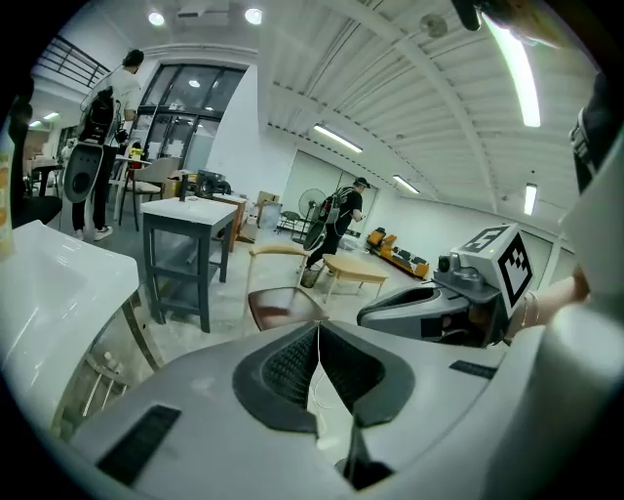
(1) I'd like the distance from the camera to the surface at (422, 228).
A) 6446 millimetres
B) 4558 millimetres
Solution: B
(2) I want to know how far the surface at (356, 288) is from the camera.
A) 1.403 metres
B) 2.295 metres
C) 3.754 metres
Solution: B
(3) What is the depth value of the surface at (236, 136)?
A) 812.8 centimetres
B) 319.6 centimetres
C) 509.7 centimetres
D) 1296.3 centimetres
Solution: B
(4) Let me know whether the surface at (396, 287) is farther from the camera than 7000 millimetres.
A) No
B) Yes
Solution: A
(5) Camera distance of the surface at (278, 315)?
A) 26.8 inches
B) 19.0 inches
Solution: A
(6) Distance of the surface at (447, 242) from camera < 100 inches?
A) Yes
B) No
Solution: B
